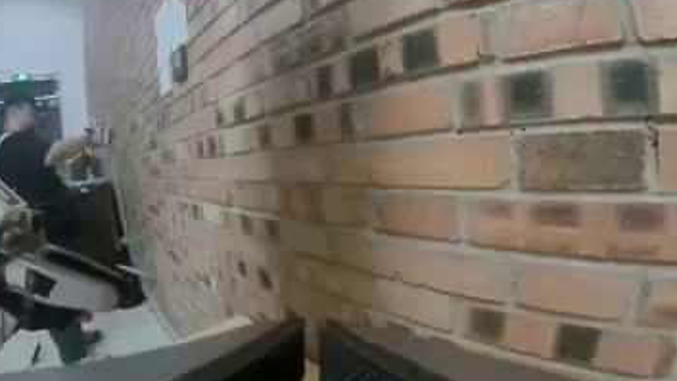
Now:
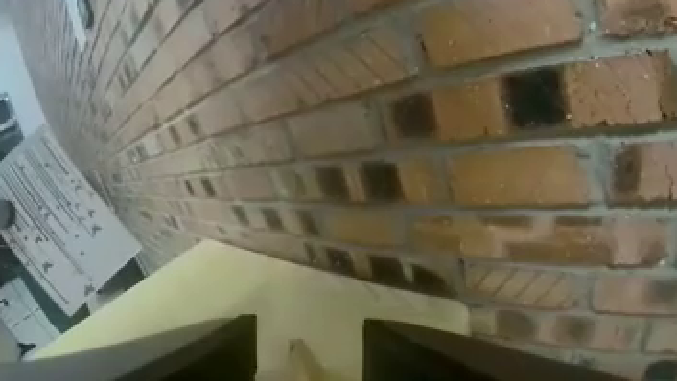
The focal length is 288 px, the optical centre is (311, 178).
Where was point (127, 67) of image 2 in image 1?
[212, 142]
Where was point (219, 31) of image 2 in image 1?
[335, 181]
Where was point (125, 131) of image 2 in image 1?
[185, 185]
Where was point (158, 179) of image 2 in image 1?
[207, 241]
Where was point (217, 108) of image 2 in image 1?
[307, 233]
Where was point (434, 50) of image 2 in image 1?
[521, 291]
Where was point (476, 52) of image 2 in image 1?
[549, 303]
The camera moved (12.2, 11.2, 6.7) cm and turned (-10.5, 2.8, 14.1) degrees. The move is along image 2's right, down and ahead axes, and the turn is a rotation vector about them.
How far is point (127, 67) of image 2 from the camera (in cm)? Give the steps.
In image 1: (212, 142)
Lens distortion: too large to triangulate
Depth ≈ 57.8 cm
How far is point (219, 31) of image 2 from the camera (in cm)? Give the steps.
In image 1: (335, 181)
Lens distortion: too large to triangulate
Depth ≈ 33.7 cm
